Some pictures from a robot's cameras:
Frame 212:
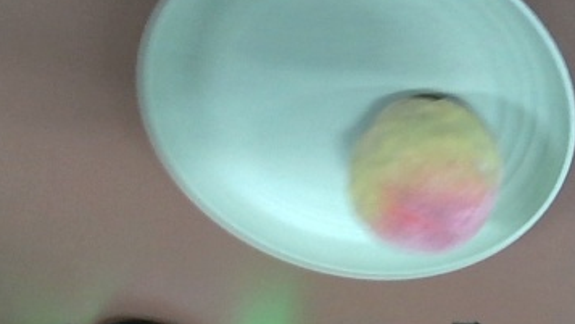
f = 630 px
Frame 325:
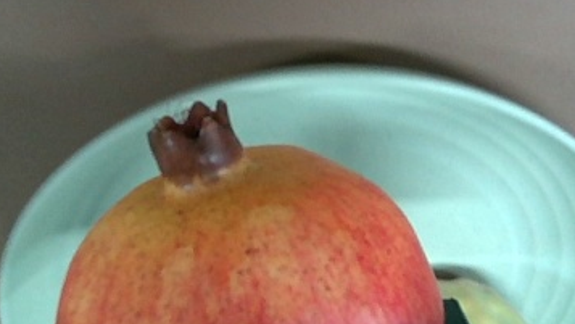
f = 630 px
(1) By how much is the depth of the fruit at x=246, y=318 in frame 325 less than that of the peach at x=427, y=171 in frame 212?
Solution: 0.192 metres
